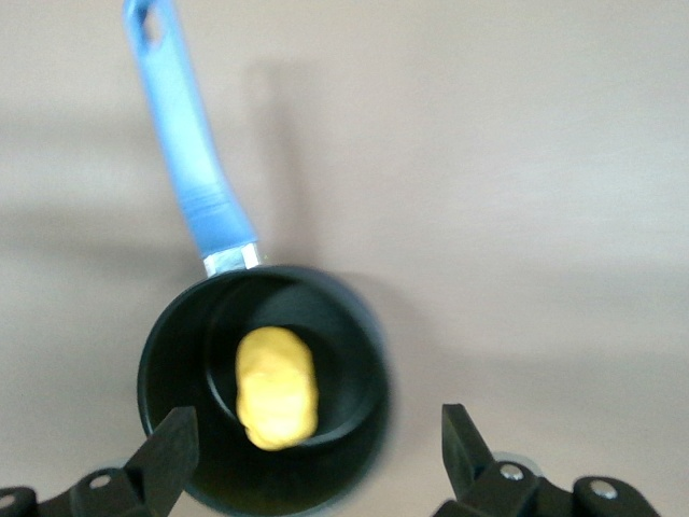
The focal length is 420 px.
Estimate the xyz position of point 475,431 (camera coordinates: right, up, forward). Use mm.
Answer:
(39, -52, 126)

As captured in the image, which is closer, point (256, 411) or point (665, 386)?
point (256, 411)

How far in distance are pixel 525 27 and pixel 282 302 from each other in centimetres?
28.1

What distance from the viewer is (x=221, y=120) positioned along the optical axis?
1.104ft

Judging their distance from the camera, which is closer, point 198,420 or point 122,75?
point 198,420

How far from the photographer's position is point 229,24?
0.330m

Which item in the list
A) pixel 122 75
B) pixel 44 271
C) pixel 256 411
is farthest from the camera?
pixel 44 271

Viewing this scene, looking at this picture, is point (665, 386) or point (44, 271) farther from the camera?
point (44, 271)

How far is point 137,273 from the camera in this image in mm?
358

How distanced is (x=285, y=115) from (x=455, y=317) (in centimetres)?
20.9

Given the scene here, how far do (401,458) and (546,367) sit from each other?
0.138 m

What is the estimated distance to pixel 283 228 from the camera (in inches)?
13.33

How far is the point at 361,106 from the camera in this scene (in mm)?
325

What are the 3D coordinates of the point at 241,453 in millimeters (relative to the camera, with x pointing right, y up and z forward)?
(-81, -149, 319)

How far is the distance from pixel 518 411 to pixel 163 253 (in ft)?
1.049

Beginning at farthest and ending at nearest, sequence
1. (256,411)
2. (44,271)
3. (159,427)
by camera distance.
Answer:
(44,271)
(256,411)
(159,427)

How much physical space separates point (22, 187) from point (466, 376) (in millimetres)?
416

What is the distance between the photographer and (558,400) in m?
0.325

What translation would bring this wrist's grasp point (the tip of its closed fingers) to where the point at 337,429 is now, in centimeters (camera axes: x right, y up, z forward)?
(0.3, -7.7, 17.2)

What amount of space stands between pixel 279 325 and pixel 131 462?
0.752 ft

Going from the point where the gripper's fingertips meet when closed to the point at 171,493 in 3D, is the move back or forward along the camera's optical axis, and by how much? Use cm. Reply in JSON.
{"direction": "back", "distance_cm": 3.7}

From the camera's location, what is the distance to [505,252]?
0.321 metres

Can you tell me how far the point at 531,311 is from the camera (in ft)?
1.058

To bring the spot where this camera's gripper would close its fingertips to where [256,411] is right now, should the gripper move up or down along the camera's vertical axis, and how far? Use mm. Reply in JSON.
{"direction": "down", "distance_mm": 47}

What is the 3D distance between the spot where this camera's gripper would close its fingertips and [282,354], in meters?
0.145

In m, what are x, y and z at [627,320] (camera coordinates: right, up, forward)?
(0.213, -0.046, 0.315)

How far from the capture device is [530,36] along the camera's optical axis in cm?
30.8
